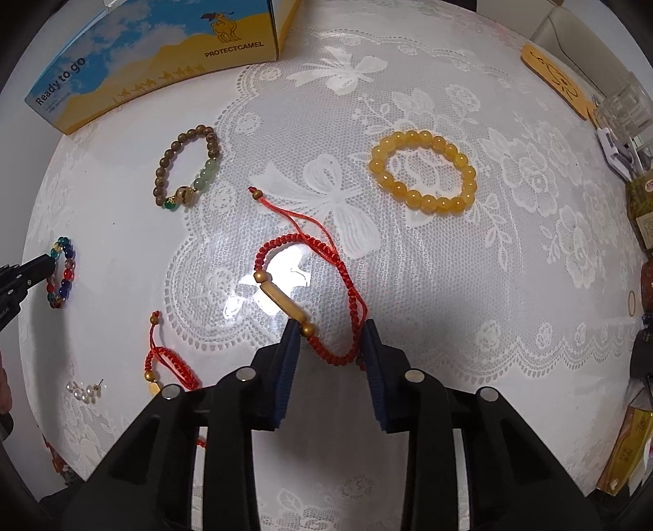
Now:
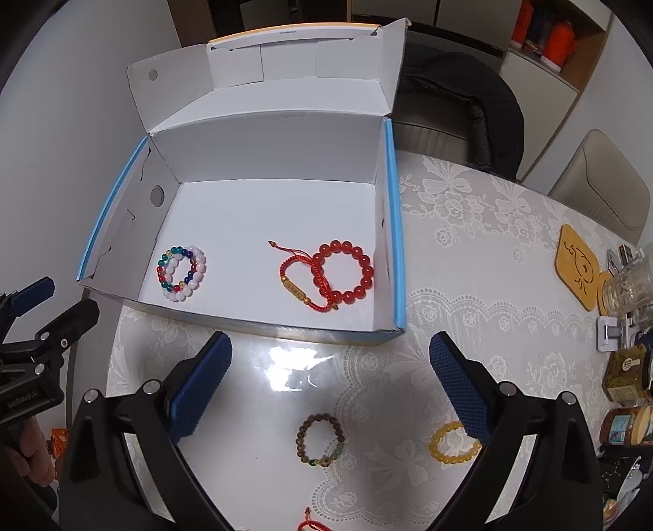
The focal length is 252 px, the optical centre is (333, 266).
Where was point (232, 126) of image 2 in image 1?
out of view
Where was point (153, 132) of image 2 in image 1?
out of view
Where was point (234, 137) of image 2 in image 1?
out of view
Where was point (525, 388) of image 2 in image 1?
[522, 140]
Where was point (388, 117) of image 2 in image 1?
out of view
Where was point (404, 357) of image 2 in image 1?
[316, 66]
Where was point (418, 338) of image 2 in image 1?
[336, 54]
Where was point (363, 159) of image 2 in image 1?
out of view
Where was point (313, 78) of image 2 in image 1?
out of view
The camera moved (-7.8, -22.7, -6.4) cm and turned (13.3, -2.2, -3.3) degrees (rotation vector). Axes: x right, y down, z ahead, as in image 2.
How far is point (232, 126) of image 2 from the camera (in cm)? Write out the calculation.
In image 1: out of view, so can't triangulate
Estimated depth ≈ 26.0 cm
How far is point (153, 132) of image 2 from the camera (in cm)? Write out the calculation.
In image 1: out of view, so can't triangulate
Estimated depth ≈ 25.2 cm
